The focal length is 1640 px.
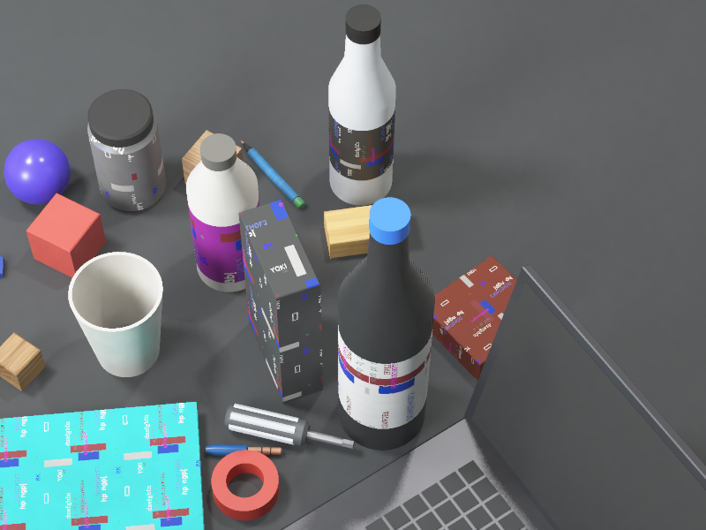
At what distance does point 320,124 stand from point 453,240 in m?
0.186

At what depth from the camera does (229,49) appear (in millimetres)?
1665

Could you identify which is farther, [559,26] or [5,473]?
[559,26]

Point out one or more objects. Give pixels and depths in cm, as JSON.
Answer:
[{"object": "cup", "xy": [119, 304], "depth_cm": 146.0}, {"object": "cube", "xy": [66, 235], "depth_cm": 148.2}]

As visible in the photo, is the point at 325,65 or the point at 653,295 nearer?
the point at 653,295

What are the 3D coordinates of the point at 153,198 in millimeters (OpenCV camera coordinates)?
(-188, -63, 1545)

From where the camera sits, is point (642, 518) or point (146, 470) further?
point (146, 470)

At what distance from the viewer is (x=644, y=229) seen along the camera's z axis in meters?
1.547

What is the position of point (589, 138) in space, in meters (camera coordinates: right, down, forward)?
(0.230, -0.124, 1.605)

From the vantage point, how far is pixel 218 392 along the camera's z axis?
1449 mm

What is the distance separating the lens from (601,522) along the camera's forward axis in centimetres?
130.1

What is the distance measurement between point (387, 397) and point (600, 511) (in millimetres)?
193

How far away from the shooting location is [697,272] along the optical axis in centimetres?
152.0

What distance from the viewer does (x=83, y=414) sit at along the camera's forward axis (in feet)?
4.654

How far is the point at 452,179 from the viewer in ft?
5.174

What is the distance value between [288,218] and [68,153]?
34.5 centimetres

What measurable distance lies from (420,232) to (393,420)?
235 millimetres

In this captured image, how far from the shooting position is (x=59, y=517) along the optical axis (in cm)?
136.6
